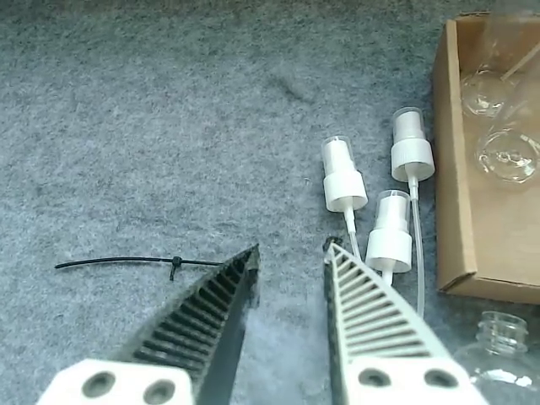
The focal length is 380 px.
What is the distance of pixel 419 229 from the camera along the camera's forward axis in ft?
0.68

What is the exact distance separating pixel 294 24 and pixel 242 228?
165 millimetres

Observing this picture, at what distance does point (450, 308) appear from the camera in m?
0.20

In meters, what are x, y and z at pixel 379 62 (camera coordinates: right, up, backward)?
(0.076, 0.096, -0.264)

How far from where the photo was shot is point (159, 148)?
257 millimetres

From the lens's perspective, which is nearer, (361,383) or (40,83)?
(361,383)

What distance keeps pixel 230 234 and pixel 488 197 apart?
14.9 centimetres

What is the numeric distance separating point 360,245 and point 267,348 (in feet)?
0.25

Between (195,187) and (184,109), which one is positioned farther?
(184,109)

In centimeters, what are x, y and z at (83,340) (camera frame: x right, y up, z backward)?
(-10.3, -7.7, -21.2)

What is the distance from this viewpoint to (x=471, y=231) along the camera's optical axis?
0.558ft

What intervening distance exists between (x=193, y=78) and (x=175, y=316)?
0.718 feet

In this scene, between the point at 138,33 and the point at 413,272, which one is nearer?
the point at 413,272

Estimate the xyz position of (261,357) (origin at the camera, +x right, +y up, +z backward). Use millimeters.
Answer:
(-4, -76, -188)

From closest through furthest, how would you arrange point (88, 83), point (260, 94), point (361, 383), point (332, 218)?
point (361, 383) → point (332, 218) → point (260, 94) → point (88, 83)

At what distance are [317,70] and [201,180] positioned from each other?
0.11 meters

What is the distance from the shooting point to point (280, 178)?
238mm

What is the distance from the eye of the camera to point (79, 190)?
252 millimetres

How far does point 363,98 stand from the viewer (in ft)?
0.83

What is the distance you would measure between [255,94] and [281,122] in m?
0.03

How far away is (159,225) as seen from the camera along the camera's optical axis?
23.5 cm

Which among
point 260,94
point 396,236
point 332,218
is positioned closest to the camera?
point 396,236

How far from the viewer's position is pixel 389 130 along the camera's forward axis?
0.795 ft
